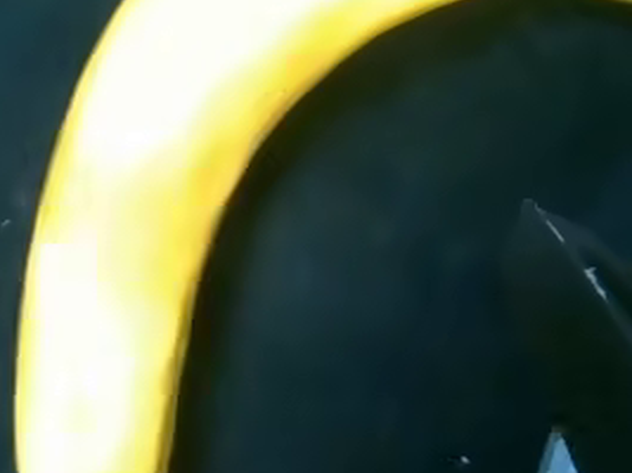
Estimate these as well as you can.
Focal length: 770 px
Q: What depth would a depth sensor at the camera report for the surface at x=375, y=450, in inches? No need to be exact. Answer in JSON.
A: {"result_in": 7}
Q: What's the range from the camera to the surface at x=91, y=353, in inches? No need to be exact. Answer in JSON.
A: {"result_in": 5}
Q: Tell me how far into the scene the surface at x=349, y=1 sits, measured from the camera. [inches] No need to be exact. Answer in JSON.
A: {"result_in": 5}
Q: Tell me the distance from the viewpoint to the surface at x=476, y=150. [inches] No need to be exact. Answer in JSON.
A: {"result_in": 6}
Q: What's the depth of the surface at x=363, y=235 in this frame, in inches? No need to be exact. Answer in JSON.
A: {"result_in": 6}
